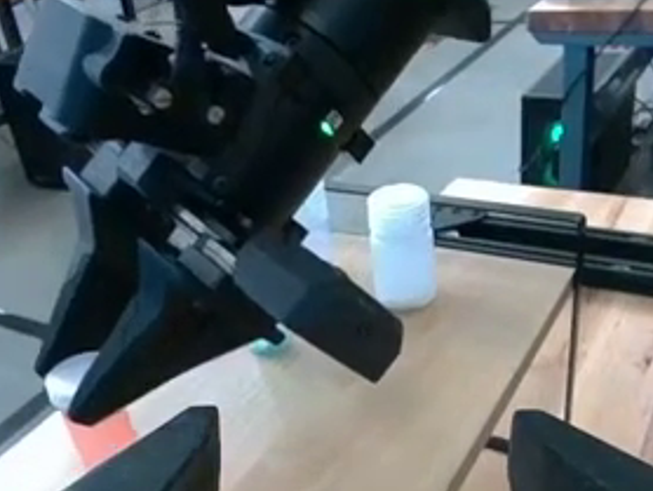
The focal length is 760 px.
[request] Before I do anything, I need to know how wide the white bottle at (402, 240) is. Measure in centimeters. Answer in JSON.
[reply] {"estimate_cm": 3.3}
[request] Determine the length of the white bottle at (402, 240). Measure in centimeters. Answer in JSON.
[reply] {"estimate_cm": 6.7}
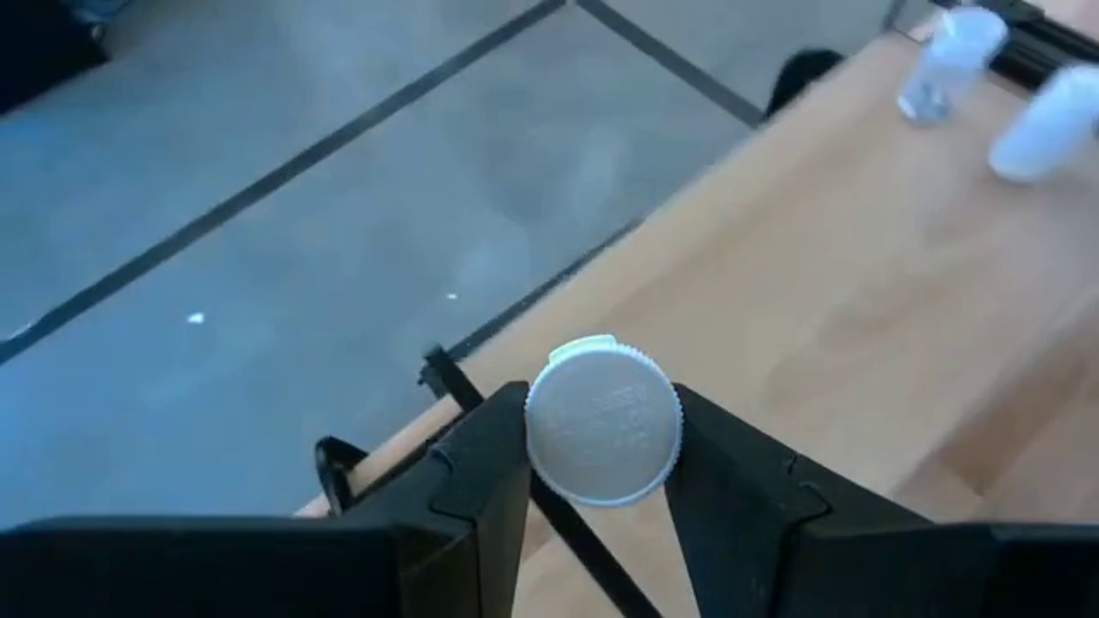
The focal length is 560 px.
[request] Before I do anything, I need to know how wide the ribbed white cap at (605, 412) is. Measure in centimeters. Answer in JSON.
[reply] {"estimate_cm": 2.5}
